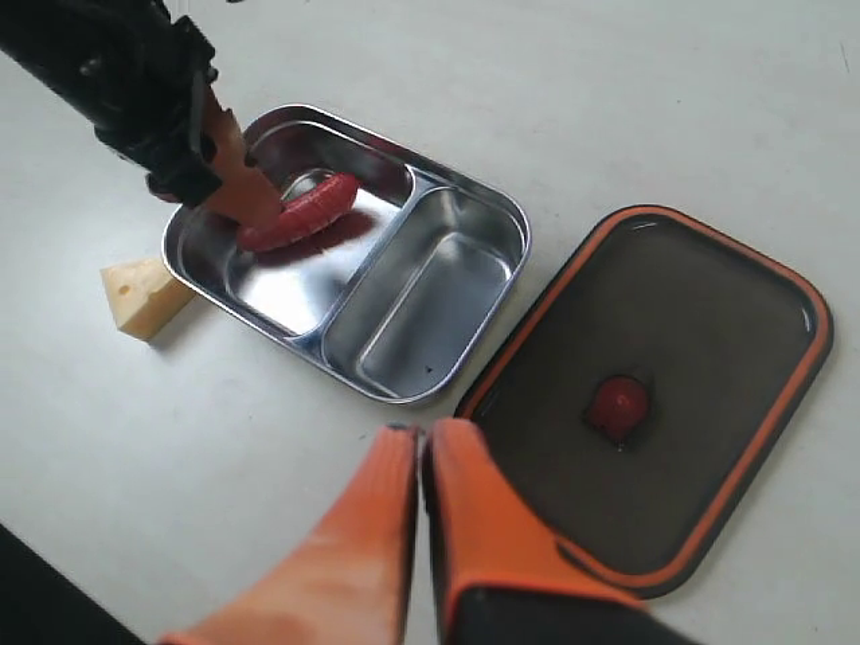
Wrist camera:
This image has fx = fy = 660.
The yellow cheese seen at (144, 294) — how far ahead of the fingertips along the approach axis?
32.5 centimeters

Is 15 centimeters more than the distance from the fingertips to the dark lid seen at (632, 409)? Write 1 for yes and 0 for no.
0

Is the red sausage seen at (324, 204) positioned to the left or right of the gripper in this frame?
left

Tell me if the yellow cheese seen at (144, 294) is further right than the fingers. Write 1 for yes and 0 for no.
0

After going 80 centimeters forward, am I still short of the red sausage seen at (324, 204)? Write 1 for yes and 0 for no.
0

